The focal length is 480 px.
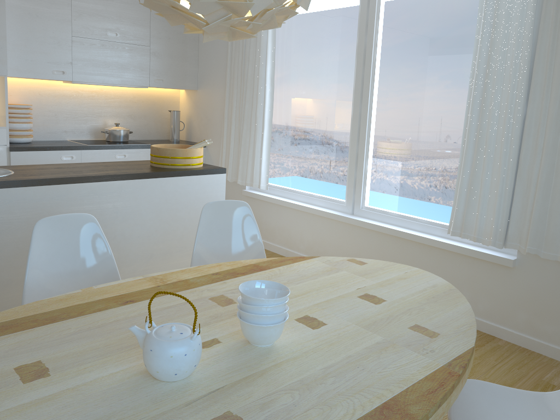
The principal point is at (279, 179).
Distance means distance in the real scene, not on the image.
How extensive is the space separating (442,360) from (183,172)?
2.28 m

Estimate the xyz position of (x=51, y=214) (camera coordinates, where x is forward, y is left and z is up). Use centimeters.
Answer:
(273, 129, -20)

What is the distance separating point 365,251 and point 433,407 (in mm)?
2786

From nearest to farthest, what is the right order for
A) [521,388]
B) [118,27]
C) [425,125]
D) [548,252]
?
[521,388]
[548,252]
[425,125]
[118,27]

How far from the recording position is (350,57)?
4017 millimetres

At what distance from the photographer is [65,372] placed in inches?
47.5

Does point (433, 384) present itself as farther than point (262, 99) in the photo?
No

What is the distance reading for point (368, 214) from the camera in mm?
3936

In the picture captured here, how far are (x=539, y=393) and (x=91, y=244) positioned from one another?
1859 millimetres

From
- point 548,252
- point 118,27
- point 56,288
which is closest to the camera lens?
point 56,288

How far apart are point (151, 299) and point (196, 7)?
2.41ft

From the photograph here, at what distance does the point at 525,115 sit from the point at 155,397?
2663 mm

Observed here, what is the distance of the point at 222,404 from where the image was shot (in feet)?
3.64

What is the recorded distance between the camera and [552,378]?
2684mm

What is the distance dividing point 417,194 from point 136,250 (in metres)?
2.05

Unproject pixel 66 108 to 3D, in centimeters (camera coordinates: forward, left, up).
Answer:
(499, 220, 73)

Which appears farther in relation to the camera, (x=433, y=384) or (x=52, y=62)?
(x=52, y=62)

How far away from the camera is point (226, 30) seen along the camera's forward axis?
131 centimetres

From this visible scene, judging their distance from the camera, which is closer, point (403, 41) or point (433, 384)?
point (433, 384)

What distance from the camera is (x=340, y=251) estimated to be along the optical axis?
4.11 m

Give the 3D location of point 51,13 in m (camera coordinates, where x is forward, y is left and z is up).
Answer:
(4.41, 2.08, 1.51)

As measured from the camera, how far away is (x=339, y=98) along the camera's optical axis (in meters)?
4.13

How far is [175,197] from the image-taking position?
3.26 metres
